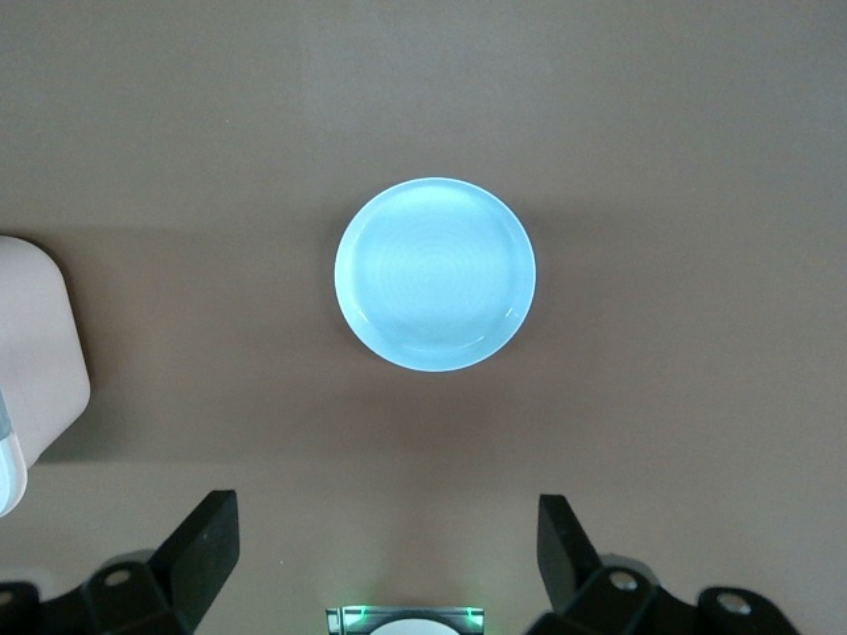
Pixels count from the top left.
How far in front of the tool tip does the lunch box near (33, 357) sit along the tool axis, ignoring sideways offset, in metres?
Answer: Roughly 0.266 m.
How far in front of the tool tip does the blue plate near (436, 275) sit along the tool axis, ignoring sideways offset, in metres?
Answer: Roughly 0.330 m.
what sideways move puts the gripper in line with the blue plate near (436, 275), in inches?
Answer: Right: 0.9 in.
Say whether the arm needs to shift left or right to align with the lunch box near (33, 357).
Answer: Left.
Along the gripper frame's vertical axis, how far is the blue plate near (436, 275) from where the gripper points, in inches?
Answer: Up: 2.5 in.
